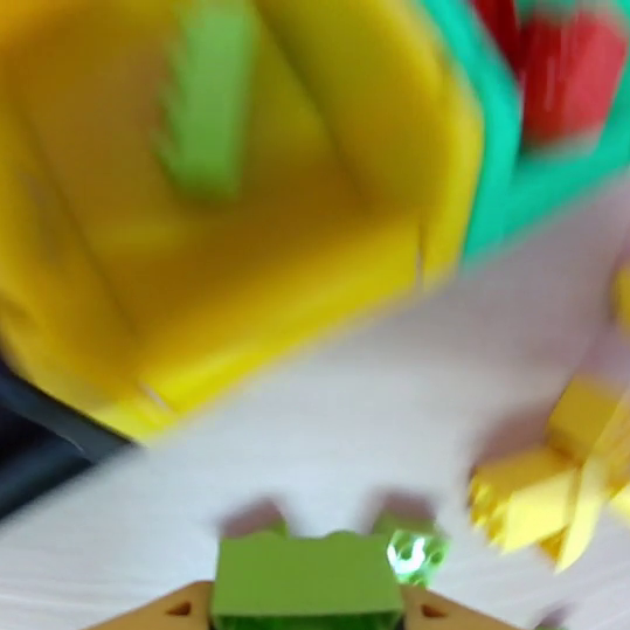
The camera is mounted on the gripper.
The correct sideways move for the gripper to line up with the yellow bin at [393, 270] is to the right.
Sliding the light green lego at [305, 597] over to the yellow bin at [393, 270] would move it in the image in this vertical direction: up.
toward the light green lego at [305, 597], the camera-relative depth direction for the yellow bin at [393, 270]: closer
